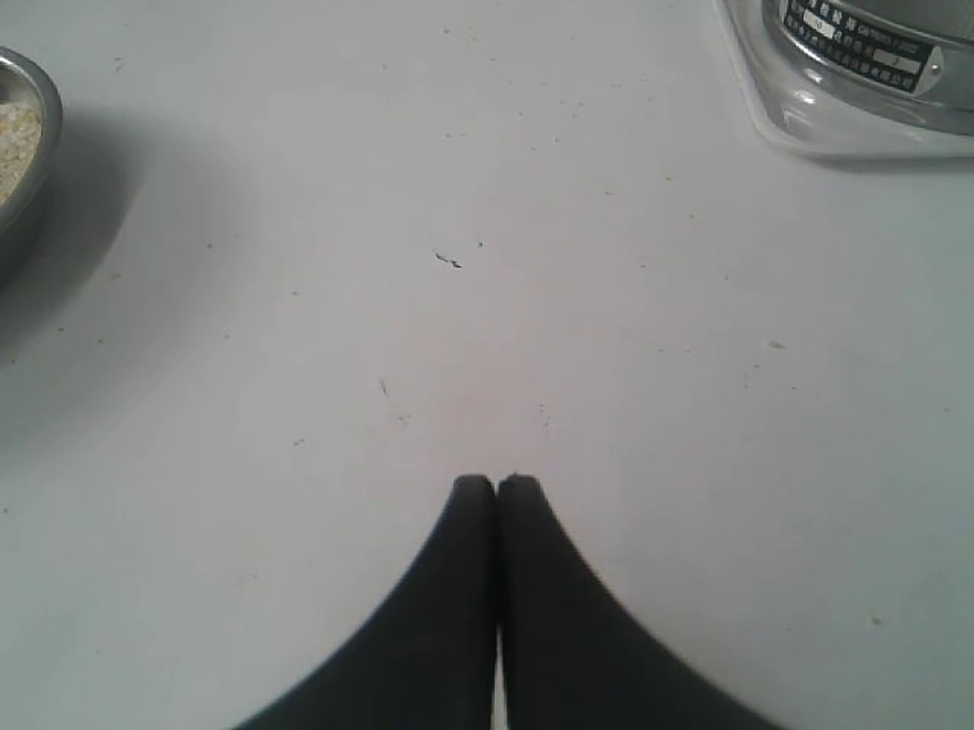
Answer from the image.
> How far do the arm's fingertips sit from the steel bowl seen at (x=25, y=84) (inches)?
It measures 14.0 inches.
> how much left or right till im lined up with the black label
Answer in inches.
Best guess: 7.2 inches right.
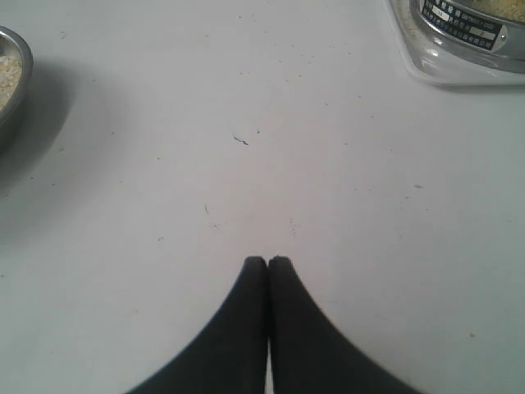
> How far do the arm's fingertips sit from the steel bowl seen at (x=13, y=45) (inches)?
It measures 13.9 inches.
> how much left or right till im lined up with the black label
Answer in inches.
Best guess: 7.2 inches right.
